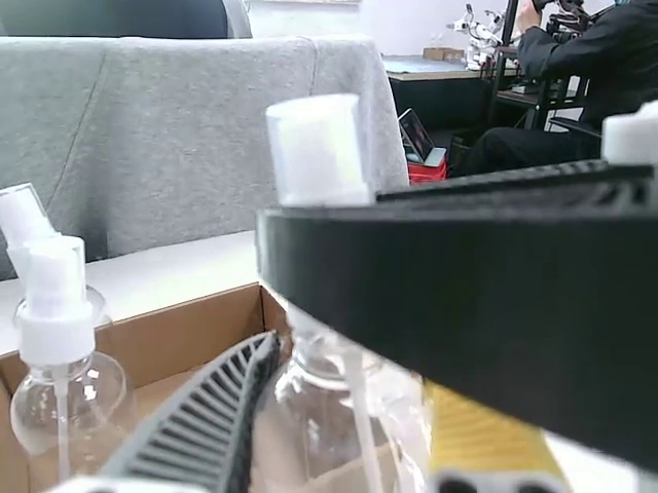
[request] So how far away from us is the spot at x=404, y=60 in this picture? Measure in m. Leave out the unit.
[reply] 2.125
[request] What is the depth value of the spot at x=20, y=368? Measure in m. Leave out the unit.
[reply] 0.262
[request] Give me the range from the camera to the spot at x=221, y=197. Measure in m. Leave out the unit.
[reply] 0.465
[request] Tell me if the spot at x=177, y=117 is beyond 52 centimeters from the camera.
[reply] no
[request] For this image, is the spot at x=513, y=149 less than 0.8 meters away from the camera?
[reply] no
